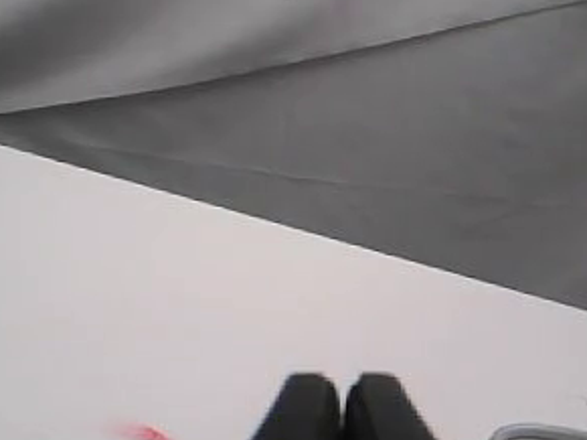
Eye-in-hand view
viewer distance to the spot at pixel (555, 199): 1.12 meters
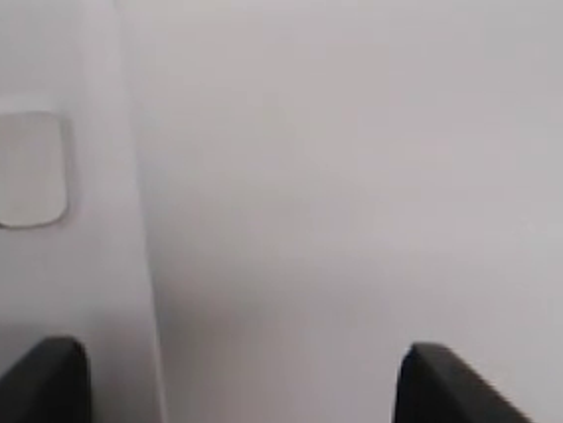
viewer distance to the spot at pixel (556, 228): 0.17 meters
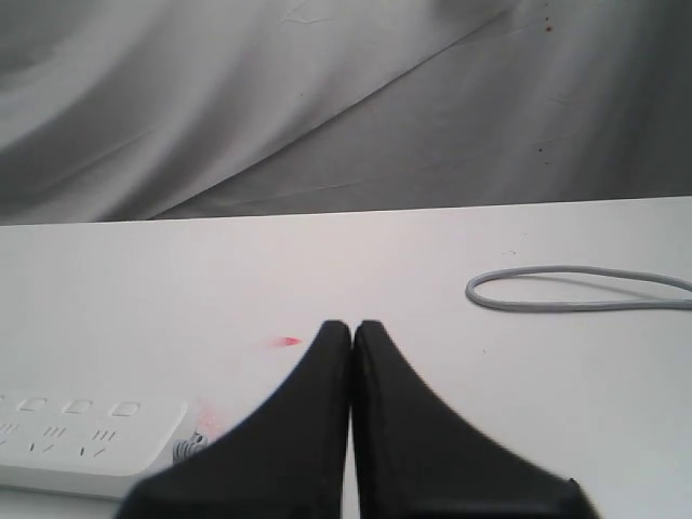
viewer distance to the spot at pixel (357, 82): 1.06 meters
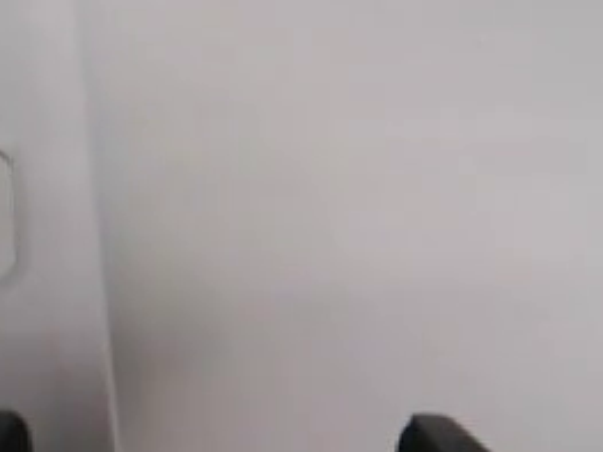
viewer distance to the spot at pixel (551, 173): 0.19 meters
